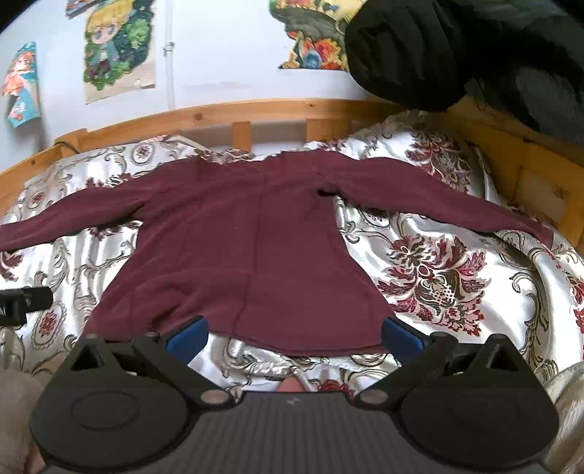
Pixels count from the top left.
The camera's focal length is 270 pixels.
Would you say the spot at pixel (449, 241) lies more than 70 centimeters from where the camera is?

Nope

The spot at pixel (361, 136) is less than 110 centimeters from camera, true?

Yep

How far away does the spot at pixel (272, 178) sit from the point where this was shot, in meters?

About 0.480 meters

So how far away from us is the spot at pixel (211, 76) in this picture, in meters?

About 0.579 meters

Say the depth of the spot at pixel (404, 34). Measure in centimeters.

About 32.5 centimeters

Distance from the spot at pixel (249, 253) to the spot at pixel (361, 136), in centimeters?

About 42.9 centimeters

